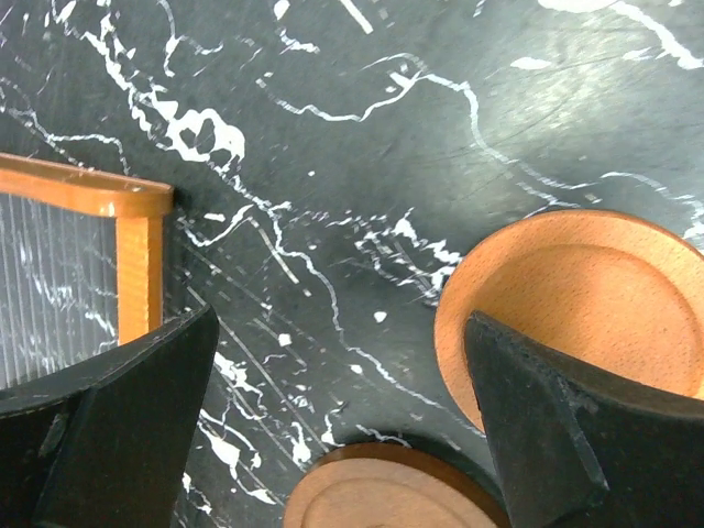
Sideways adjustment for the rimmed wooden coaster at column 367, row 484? Around 0.5 inches right.
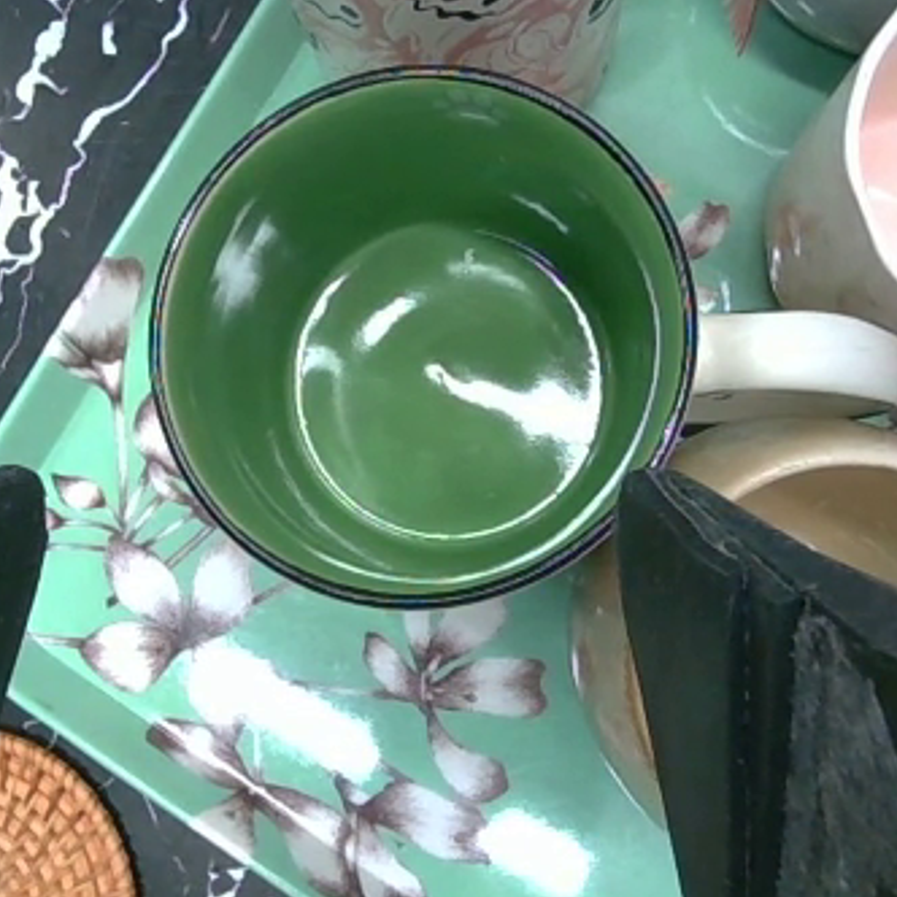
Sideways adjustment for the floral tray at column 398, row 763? Around 0.5 inches right.
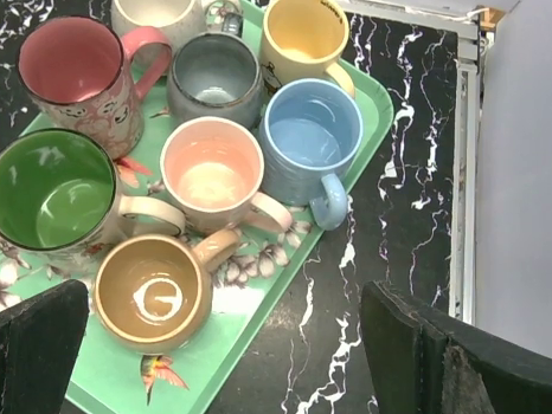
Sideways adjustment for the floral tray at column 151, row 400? Around 3.2 inches left.
